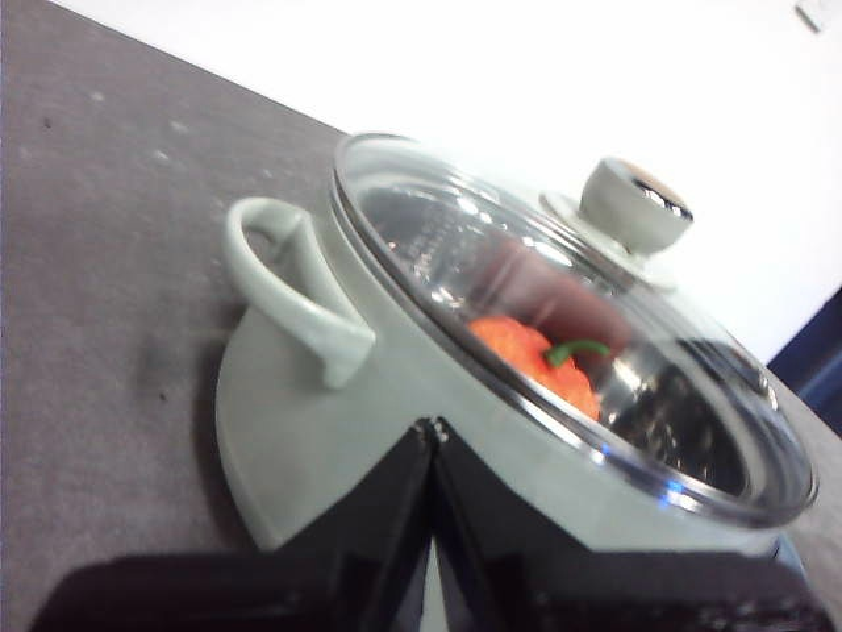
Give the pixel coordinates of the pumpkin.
(533, 358)
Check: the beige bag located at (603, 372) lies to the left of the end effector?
No beige bag in this image.
